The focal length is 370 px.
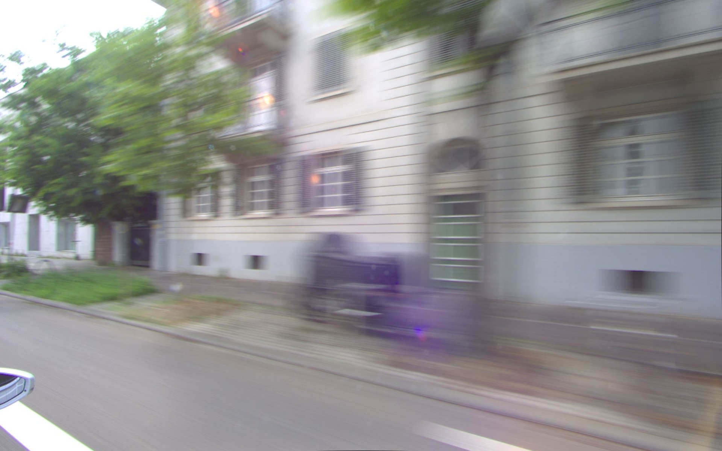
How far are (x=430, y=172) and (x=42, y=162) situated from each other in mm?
15085

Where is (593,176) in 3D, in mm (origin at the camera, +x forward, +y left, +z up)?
(7383, -4635, 1080)

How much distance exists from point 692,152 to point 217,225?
13099mm

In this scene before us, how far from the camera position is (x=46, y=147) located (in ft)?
48.9

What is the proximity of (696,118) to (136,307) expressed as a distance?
11130 millimetres

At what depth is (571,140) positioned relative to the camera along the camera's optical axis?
25.0 feet

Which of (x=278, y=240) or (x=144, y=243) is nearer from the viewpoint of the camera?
(x=278, y=240)

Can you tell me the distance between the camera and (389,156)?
962 centimetres

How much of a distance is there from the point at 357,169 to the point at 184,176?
4.49 meters

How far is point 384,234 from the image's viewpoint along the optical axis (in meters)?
9.74

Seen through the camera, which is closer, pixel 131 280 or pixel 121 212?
pixel 131 280

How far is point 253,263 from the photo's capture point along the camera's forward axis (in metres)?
12.6

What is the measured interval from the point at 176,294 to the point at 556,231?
858 cm

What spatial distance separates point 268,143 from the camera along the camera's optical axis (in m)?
8.15

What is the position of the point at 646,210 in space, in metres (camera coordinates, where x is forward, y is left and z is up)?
(7.00, -5.40, 0.41)

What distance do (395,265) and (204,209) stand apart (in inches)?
552

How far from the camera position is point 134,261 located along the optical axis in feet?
56.5

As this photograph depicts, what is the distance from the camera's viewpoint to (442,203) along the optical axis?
31.3ft

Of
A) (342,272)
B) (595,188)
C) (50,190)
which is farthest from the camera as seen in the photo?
(50,190)

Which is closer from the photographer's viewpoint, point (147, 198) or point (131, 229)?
point (131, 229)

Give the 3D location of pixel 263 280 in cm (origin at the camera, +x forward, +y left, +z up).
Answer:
(1200, 318, -149)

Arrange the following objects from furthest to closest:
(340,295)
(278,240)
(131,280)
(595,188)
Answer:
(278,240)
(131,280)
(595,188)
(340,295)

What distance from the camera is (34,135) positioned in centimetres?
1333
